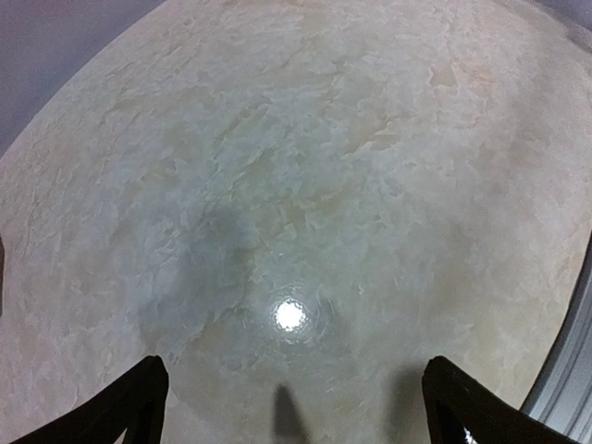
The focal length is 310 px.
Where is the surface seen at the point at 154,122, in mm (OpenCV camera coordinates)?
(-150, -103, 308)

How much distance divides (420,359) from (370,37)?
1.073ft

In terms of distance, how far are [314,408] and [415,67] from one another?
31.8 cm

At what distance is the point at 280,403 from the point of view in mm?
181

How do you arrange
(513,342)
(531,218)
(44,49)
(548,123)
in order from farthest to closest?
(44,49)
(548,123)
(531,218)
(513,342)

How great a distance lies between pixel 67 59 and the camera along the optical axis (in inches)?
15.96

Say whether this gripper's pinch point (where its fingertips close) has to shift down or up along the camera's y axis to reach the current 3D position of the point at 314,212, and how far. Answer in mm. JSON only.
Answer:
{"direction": "up", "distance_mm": 57}

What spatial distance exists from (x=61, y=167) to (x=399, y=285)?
39.1cm

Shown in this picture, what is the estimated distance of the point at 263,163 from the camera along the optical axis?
0.260 metres

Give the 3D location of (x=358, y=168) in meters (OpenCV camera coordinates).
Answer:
(0.051, -0.039, 0.244)

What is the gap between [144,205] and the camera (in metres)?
0.264

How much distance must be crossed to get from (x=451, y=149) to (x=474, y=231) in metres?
0.074

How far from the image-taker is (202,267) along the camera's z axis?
0.755 ft

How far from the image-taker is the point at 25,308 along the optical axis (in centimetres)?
24.1

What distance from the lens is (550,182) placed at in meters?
0.209

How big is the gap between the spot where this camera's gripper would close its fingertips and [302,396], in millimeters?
109

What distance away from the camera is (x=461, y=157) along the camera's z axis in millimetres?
233

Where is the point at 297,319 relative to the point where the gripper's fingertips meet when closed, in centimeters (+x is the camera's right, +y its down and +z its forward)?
(0.2, 1.6, 11.1)

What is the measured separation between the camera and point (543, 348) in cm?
16.1

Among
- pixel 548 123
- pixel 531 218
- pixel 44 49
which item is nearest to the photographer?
pixel 531 218

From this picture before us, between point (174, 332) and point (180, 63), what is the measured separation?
0.317m

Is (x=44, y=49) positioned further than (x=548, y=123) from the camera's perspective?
Yes

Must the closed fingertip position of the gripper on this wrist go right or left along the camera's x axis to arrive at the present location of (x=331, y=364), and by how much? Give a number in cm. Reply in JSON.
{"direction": "right", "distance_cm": 2.4}

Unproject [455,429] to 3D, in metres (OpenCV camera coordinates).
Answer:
(0.051, 0.066, 0.074)

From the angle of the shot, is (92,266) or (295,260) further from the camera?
(92,266)

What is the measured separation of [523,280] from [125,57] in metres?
0.553

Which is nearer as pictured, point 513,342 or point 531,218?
point 513,342
